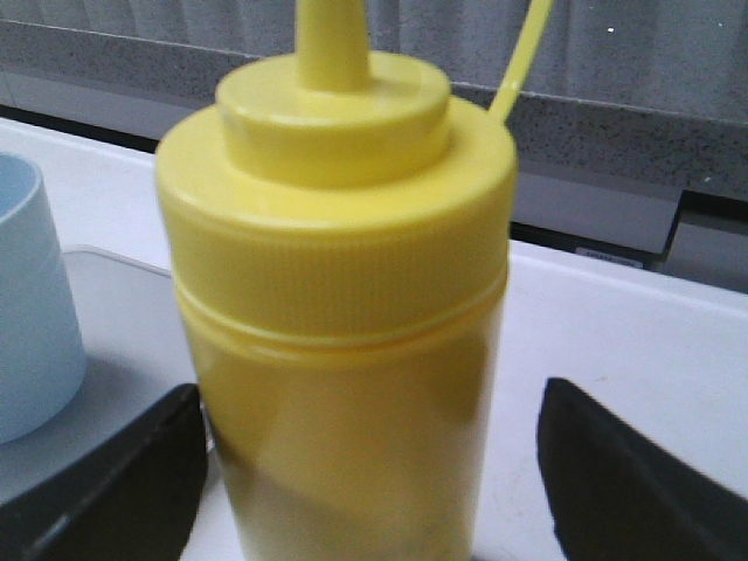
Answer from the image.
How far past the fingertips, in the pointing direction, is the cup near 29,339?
Around 66 millimeters forward.

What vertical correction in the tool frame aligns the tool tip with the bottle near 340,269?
43 millimeters up in the wrist view.

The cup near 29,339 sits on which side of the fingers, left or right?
Should be left.

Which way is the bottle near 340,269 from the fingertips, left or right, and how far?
My estimate is 7 millimeters left.

